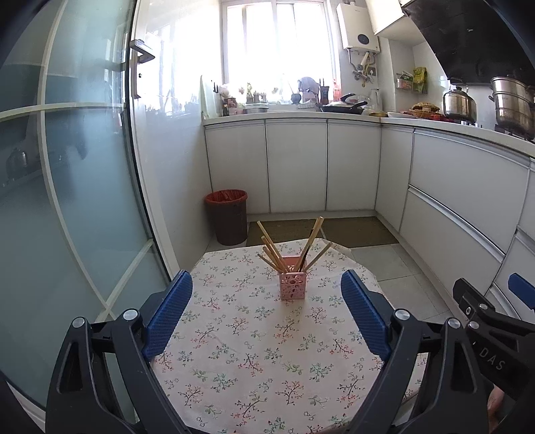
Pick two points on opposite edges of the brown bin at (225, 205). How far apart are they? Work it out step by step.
Actual size ≈ 22.9 cm
Edges: (209, 217), (246, 217)
Apparent size = 246 − 209 = 37 px
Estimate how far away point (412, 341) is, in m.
0.05
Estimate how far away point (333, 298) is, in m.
0.52
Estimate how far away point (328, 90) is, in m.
1.53
